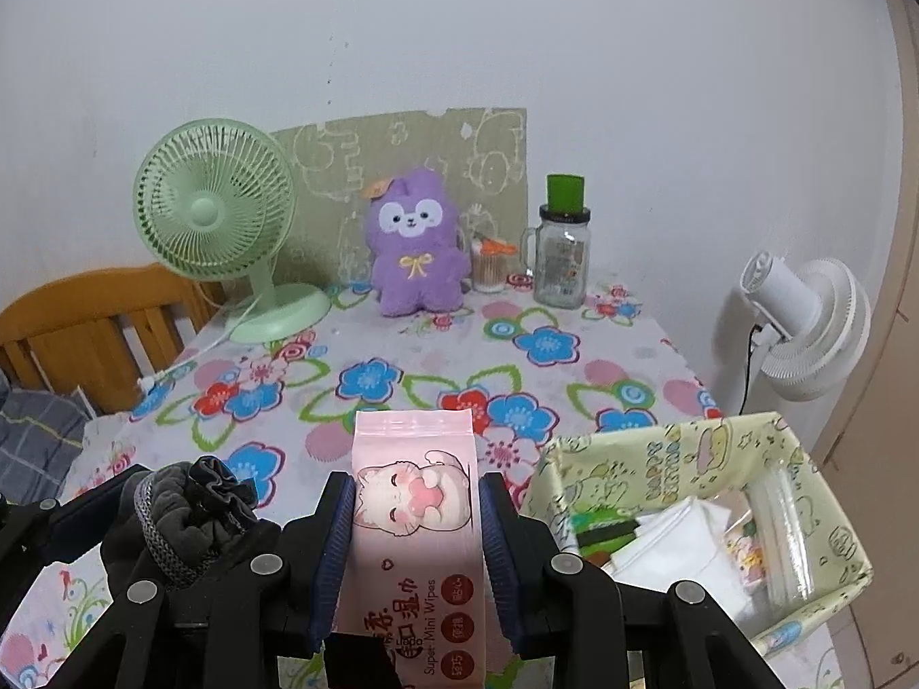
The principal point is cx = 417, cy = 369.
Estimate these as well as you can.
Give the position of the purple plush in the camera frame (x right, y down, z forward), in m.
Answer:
(0.006, -0.152, 0.559)
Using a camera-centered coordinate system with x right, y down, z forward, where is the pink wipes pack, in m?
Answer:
(-0.001, 0.055, 0.107)
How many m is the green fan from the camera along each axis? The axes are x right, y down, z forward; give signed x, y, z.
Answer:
(-0.235, -0.225, 0.407)
